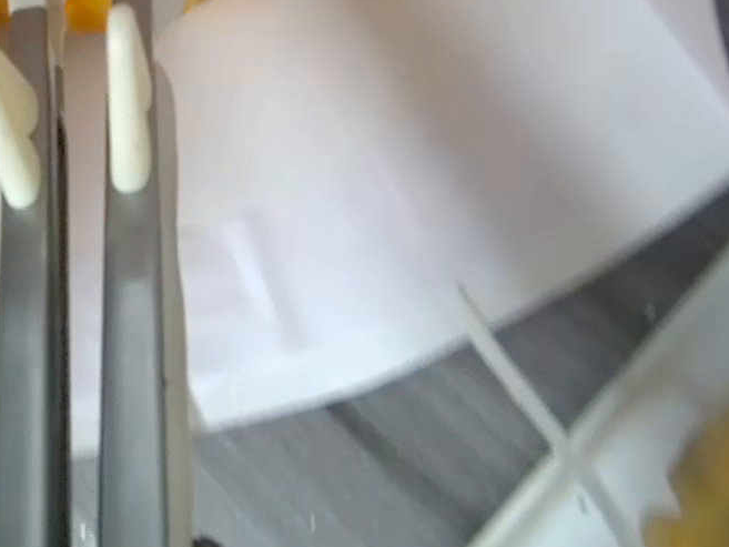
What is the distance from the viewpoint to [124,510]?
3.11 inches

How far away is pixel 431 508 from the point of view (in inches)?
8.65

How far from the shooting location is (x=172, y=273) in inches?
3.49

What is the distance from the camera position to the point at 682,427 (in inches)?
8.26

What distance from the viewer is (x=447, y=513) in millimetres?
219

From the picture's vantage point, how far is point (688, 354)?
21.0 cm
